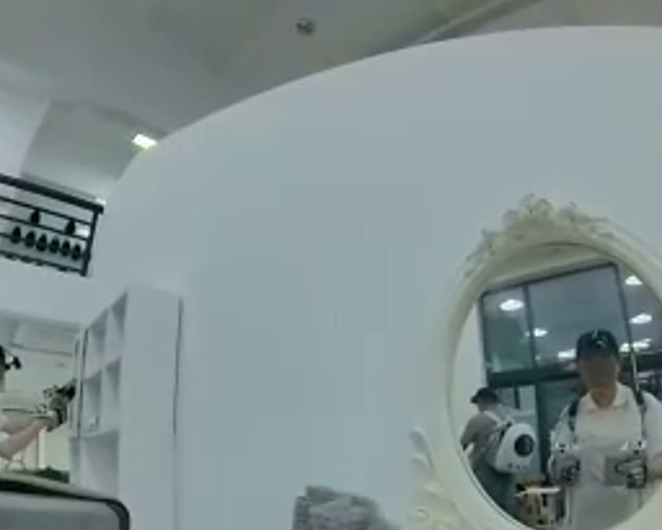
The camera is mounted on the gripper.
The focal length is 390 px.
From the viewpoint of this photo, the point at (272, 518) is 38 inches away.
From the viewpoint of this photo, the point at (221, 484) is 46 inches away.
From the viewpoint of this photo, the point at (112, 275) is 112 inches away.
From the viewpoint of this photo, the point at (552, 241) is 30 inches away.
From the viewpoint of this photo, the point at (660, 314) is 23 inches away.
